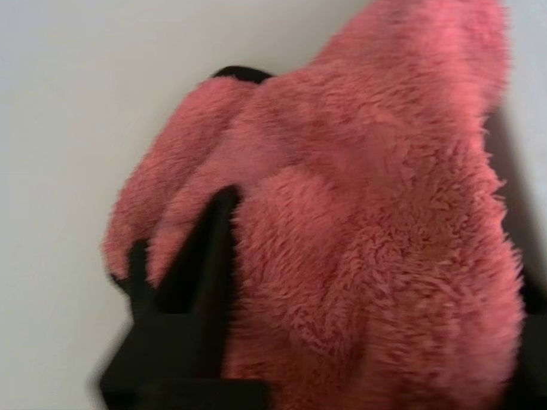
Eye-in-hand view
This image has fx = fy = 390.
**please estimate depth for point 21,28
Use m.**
0.176

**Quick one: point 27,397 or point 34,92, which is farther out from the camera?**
point 34,92

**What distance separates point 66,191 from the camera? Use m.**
0.166

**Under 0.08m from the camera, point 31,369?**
No

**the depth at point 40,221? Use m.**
0.163

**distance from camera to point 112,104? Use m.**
0.172

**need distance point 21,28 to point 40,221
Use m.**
0.085

